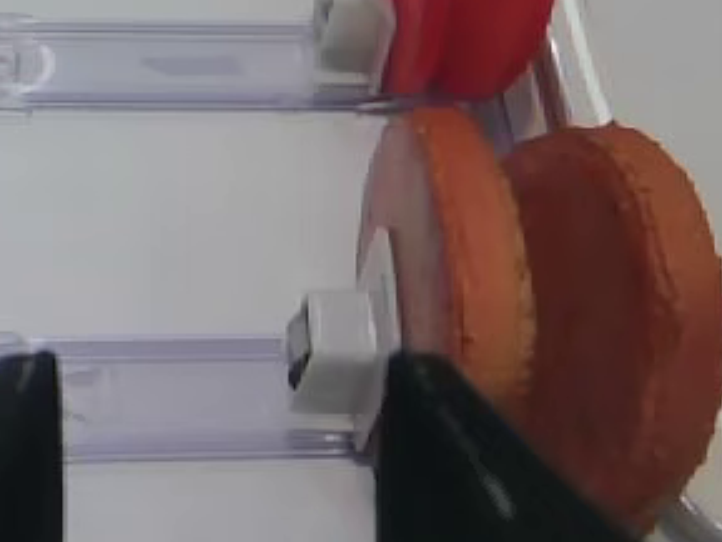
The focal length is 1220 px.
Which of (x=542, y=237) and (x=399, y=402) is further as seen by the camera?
(x=542, y=237)

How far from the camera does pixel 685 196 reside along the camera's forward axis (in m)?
0.275

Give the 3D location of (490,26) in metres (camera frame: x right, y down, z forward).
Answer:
(0.036, -0.068, 0.345)

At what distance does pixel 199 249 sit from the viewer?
35.8cm

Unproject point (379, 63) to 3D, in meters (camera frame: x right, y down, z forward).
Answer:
(0.006, -0.064, 0.378)

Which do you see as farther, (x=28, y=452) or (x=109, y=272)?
(x=109, y=272)

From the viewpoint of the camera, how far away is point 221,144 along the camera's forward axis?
0.377m

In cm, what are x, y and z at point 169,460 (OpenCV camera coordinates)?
(-5.0, 4.9, 32.6)

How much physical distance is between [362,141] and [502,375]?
0.148m

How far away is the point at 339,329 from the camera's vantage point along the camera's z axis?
0.305 metres

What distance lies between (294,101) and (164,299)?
0.083 meters

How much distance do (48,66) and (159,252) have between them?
0.247 ft

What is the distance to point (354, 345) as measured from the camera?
0.995 ft

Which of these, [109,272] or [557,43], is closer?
[109,272]

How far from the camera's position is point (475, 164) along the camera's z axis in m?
0.269

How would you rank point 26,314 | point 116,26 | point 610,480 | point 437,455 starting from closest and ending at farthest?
1. point 437,455
2. point 610,480
3. point 26,314
4. point 116,26

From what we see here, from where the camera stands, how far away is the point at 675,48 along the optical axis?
0.428m

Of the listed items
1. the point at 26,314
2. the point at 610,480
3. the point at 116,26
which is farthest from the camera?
the point at 116,26

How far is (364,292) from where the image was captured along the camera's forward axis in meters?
0.312

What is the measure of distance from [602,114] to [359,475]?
15.1 cm

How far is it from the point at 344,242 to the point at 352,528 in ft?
0.276

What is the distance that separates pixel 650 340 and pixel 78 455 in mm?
147

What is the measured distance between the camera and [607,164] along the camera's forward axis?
28.1 cm
